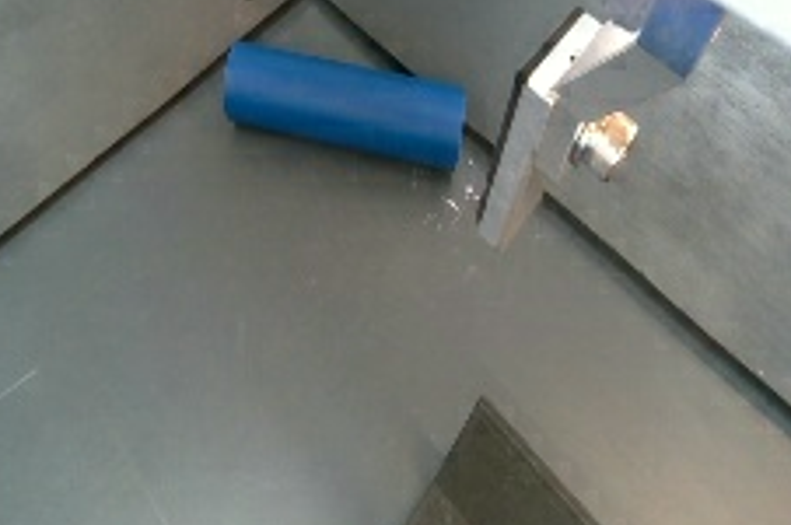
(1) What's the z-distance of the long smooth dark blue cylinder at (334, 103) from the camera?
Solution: 33.6 cm.
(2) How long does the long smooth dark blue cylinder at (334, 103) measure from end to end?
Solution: 14.5 cm.
